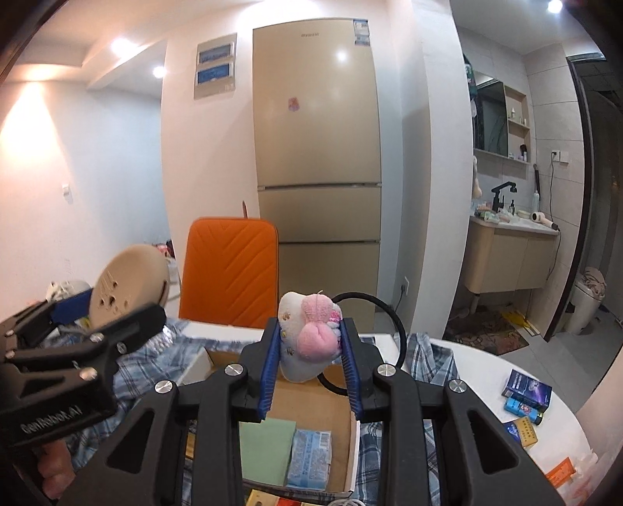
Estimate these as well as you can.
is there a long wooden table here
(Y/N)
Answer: N
Give the pixel coordinates of the white table.
Answer: (487, 370)
